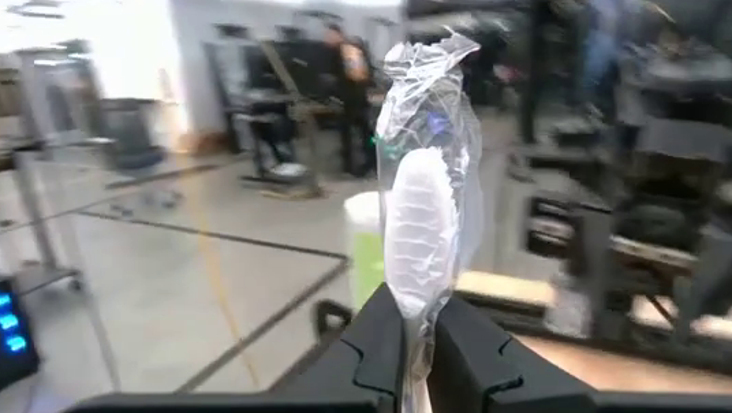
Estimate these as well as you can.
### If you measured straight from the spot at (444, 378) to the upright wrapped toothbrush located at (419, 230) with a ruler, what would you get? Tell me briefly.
Somewhere around 3 centimeters.

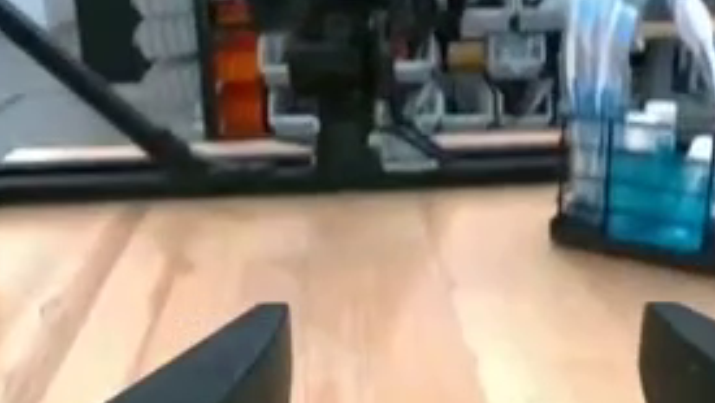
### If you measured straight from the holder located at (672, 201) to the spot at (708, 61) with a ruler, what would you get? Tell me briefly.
Somewhere around 10 centimeters.

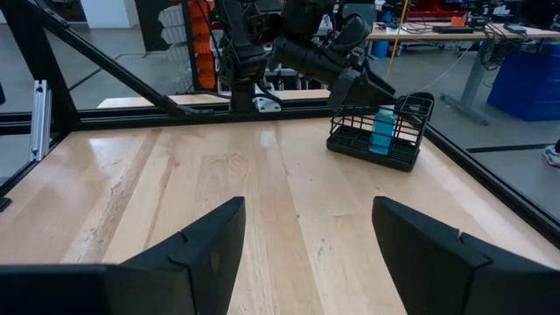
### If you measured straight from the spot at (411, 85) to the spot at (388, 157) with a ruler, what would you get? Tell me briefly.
Somewhere around 327 centimeters.

